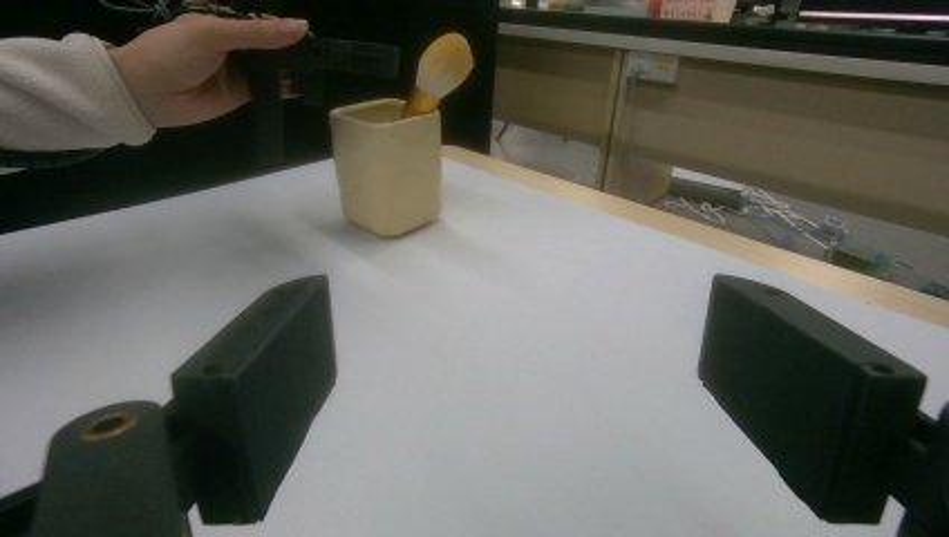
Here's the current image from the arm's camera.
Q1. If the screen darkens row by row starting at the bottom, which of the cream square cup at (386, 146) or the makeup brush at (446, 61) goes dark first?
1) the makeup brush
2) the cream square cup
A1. 2

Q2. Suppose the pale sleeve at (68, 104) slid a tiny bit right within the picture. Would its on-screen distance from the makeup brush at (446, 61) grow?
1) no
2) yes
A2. 1

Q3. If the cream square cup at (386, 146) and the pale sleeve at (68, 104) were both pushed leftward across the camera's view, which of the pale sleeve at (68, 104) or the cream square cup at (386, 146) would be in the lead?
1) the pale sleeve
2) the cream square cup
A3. 1

